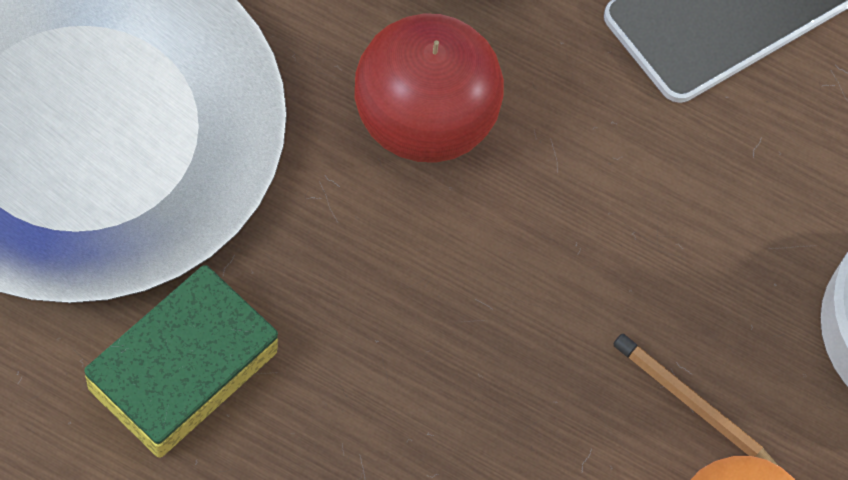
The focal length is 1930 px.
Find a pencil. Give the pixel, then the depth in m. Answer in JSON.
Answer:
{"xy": [690, 398], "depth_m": 1.036}

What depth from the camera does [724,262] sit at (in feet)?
3.553

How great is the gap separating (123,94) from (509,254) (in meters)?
0.237

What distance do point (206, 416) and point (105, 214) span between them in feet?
0.429

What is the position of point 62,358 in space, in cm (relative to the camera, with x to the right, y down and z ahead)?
(-19.2, 6.3, 102.6)

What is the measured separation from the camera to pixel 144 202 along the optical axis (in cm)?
106.5

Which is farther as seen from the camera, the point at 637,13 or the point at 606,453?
the point at 637,13

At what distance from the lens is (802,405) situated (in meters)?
1.049

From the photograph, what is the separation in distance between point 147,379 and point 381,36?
0.227 meters

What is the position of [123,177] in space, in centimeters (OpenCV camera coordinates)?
(-16.7, -3.5, 107.1)

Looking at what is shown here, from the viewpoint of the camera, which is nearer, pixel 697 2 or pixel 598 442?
pixel 598 442

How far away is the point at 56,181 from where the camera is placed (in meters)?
1.067

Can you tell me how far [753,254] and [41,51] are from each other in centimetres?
42.1

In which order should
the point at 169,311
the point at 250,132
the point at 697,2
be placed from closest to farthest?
the point at 169,311, the point at 250,132, the point at 697,2

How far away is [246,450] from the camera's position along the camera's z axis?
1.012 meters

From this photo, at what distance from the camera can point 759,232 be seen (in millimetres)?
1093

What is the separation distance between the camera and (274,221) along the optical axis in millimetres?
1071

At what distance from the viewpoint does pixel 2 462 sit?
998 millimetres
